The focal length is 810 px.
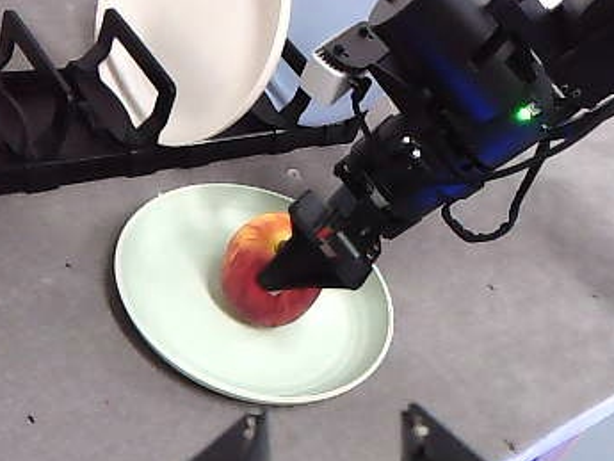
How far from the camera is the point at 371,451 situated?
0.52m

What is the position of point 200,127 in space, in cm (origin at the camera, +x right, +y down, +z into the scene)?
(-8.1, -7.8, 62.4)

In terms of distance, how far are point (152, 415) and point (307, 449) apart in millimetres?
98

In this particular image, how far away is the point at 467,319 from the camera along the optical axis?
641 mm

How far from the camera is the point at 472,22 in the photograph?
39.9cm

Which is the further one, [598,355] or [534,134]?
[598,355]

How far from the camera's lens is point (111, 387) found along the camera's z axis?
1.598 feet

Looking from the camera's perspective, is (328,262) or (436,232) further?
(436,232)

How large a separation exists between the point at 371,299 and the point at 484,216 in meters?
0.21

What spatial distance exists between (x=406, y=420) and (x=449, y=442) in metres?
0.02

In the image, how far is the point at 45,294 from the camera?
0.52 meters

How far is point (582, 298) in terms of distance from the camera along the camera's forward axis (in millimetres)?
713

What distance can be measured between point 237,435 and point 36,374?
393 mm

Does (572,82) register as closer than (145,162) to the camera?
Yes

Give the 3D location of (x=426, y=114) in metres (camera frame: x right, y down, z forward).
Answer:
(0.064, -0.062, 0.433)

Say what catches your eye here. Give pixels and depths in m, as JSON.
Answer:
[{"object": "cream-white plate", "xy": [196, 4], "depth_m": 0.651}]

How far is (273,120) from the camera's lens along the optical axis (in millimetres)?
708

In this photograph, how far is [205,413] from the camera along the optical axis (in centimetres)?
49.6
